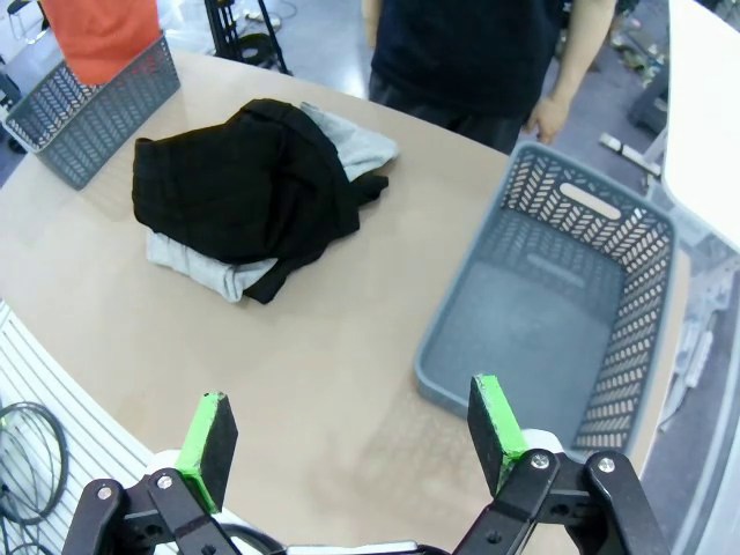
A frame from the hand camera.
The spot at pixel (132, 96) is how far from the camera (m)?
approximately 0.584 m

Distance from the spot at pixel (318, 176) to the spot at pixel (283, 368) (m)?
approximately 0.227 m

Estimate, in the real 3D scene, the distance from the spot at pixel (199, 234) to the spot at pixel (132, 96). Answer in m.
approximately 0.377 m

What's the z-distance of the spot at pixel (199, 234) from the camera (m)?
approximately 0.429 m

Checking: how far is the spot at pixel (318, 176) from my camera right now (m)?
approximately 0.480 m

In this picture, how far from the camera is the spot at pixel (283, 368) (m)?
approximately 0.475 m

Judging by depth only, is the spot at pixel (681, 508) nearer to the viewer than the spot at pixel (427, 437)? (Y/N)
N

